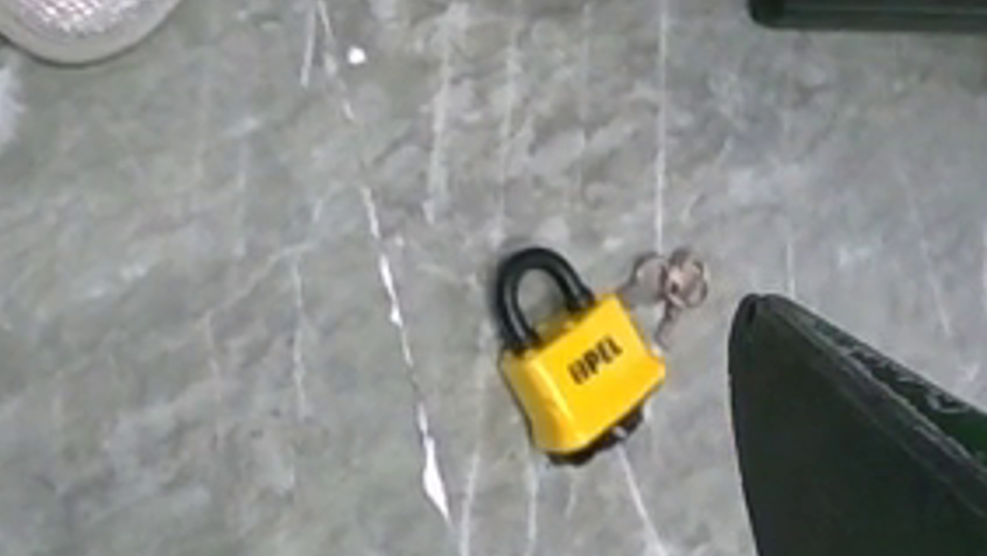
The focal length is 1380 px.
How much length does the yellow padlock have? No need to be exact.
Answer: 0.07 m
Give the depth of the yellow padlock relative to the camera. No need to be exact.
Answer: 0.45 m
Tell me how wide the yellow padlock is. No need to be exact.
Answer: 0.05 m
